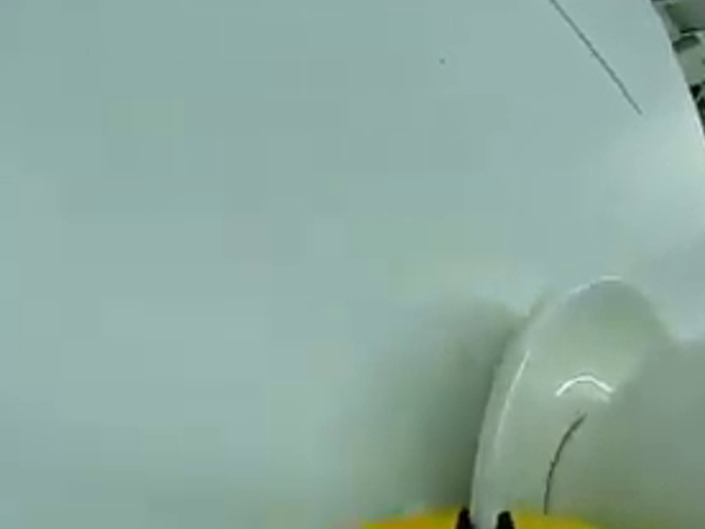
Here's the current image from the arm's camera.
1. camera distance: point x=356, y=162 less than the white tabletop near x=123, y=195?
no
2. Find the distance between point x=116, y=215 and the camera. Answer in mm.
93 mm
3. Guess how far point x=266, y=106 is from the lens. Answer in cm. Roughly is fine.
13 cm
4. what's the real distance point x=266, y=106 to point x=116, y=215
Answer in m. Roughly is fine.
0.05 m
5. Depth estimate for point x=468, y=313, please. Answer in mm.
154 mm
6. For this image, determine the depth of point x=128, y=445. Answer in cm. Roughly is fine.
8 cm
